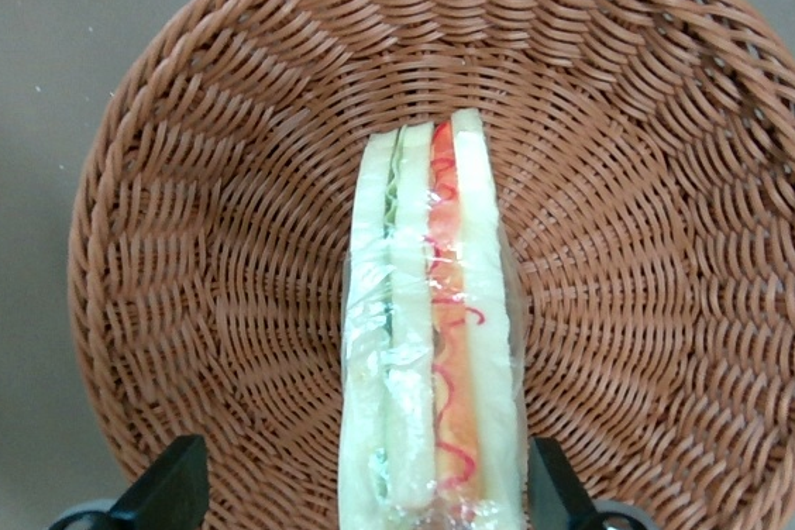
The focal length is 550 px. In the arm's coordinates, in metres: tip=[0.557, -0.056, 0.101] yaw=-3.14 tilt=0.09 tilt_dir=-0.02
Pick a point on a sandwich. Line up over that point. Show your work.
Sandwich: pixel (434, 361)
Spot straight below the gripper: (372, 444)
Error right in the image: about 0.019 m
Error up in the image: about 0.028 m
Image right, in the arm's axes = (cos(yaw), sin(yaw)) = (cos(-3.14), sin(-3.14)) = (-1.000, -0.002)
Image up, in the arm's axes = (-sin(yaw), cos(yaw)) = (0.002, -1.000)
Move = error right * image right + error up * image up = 0.019 * (-1.000, -0.002) + 0.028 * (0.002, -1.000) = (-0.019, -0.028) m
Target = tip + move = (0.557, -0.056) + (-0.019, -0.028) = (0.538, -0.084) m
Distance to move = sqrt((-0.019)^2 + (-0.028)^2) = 0.034 m
Lined up already (within 0.02 m)? 0.034 >= 0.02, so no
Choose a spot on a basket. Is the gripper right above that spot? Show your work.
Basket: pixel (183, 206)
Spot straight below the gripper: (372, 444)
Error right in the image: about -0.093 m
Error up in the image: about 0.068 m
Image right, in the arm's axes = (cos(yaw), sin(yaw)) = (cos(-3.14), sin(-3.14)) = (-1.000, -0.002)
Image up, in the arm's axes = (-sin(yaw), cos(yaw)) = (0.002, -1.000)
Move = error right * image right + error up * image up = -0.093 * (-1.000, -0.002) + 0.068 * (0.002, -1.000) = (0.093, -0.068) m
Target = tip + move = (0.557, -0.056) + (0.093, -0.068) = (0.650, -0.124) m
Distance to move = sqrt(0.093^2 + (-0.068)^2) = 0.115 m
Lined up (within 0.02 m)? 0.115 >= 0.02, so no
